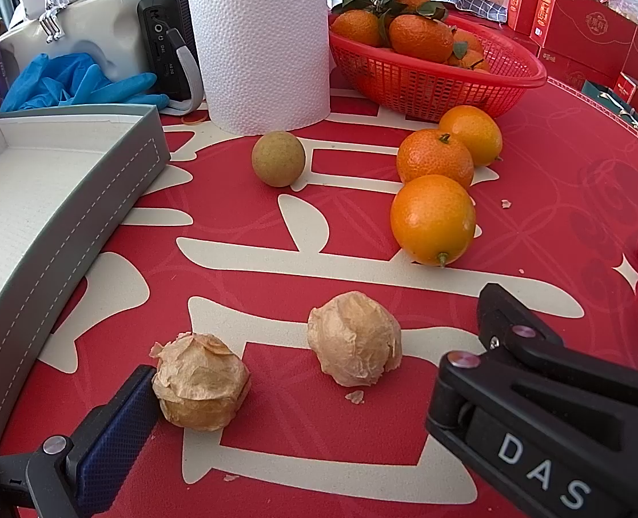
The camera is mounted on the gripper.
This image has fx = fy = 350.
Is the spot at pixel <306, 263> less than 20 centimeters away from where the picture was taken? yep
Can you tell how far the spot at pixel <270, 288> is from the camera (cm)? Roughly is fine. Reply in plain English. Looking through the camera, the spot at pixel <270, 288> is about 14 centimeters away.
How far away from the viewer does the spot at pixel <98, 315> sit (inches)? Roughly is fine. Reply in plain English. In this image, the depth of the spot at pixel <98, 315> is roughly 5 inches.
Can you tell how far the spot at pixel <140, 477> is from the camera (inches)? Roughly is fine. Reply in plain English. Along the camera's viewing axis, the spot at pixel <140, 477> is 3 inches out.
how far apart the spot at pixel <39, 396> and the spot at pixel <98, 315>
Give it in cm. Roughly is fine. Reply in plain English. The 3D distance between the spot at pixel <39, 396> and the spot at pixel <98, 315> comes to 5 centimeters.
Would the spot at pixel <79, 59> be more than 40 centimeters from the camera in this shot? nope
